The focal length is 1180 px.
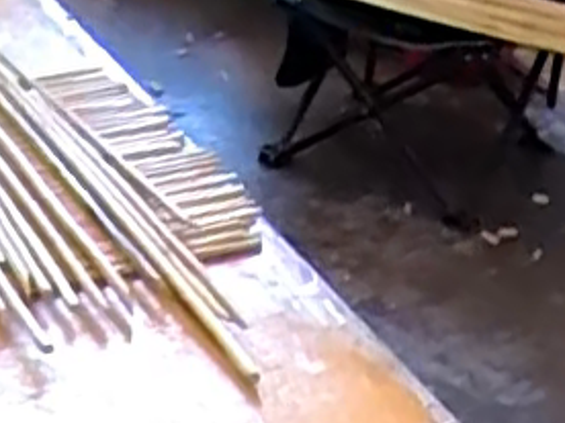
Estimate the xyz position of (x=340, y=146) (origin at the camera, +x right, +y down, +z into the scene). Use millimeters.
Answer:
(72, -81, 1456)

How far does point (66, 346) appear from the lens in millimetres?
808

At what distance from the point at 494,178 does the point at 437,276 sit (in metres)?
0.174

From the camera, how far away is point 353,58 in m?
1.526

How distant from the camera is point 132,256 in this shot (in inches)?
35.95

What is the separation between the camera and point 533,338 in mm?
1231

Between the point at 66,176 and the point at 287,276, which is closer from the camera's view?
the point at 287,276

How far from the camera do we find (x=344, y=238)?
1364 millimetres

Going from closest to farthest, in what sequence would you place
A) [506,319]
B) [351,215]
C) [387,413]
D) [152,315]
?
[387,413], [152,315], [506,319], [351,215]

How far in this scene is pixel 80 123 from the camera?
1082 mm

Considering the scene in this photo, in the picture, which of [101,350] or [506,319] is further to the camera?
[506,319]

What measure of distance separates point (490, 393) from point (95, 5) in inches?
38.43

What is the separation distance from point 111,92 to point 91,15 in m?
0.799

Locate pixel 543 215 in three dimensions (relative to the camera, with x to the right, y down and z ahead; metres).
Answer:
(0.302, 0.004, 1.385)

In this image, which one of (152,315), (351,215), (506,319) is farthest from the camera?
(351,215)

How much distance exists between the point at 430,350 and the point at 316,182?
1.086 feet

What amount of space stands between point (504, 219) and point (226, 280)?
0.559 meters

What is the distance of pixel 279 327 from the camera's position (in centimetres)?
85.1

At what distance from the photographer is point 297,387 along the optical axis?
2.571ft

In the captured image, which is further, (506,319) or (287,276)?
(506,319)

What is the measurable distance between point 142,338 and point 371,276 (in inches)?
20.79

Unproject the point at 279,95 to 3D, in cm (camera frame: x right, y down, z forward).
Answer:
(-0.4, -15.1, 152.5)

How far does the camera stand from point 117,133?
105.6 centimetres
